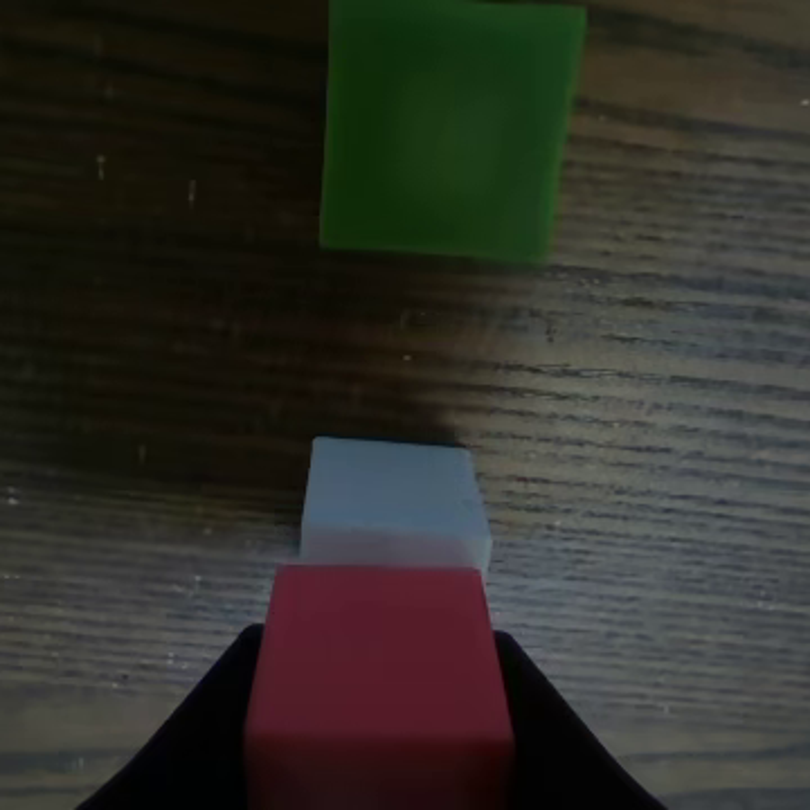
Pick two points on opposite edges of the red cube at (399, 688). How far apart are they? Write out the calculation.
Physical size ≈ 2.5 cm
Endpoints: (253, 688), (502, 688)
Size in pixels = 502 - 253 = 249 px
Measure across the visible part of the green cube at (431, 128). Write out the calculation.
Physical size ≈ 2.4 cm
Endpoints: (330, 123), (566, 135)
Size in pixels = sqrt((566 - 330)^2 + (135 - 123)^2) = 236 px
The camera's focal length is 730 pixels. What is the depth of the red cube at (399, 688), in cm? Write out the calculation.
Distance from the camera = focal length * physical size / size in pixels = 730 * 2.5 / 249 = 7.3 cm
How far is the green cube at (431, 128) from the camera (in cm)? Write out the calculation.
Distance from the camera = focal length * physical size / size in pixels = 730 * 2.4 / 236 = 7.4 cm
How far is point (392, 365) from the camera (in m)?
0.115
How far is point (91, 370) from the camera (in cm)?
11.4
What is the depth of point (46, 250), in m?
0.107
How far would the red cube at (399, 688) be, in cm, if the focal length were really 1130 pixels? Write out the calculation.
Distance from the camera = focal length * physical size / size in pixels = 1130 * 2.5 / 249 = 11.3 cm
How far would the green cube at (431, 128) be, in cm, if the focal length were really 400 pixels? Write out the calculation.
Distance from the camera = focal length * physical size / size in pixels = 400 * 2.4 / 236 = 4.1 cm
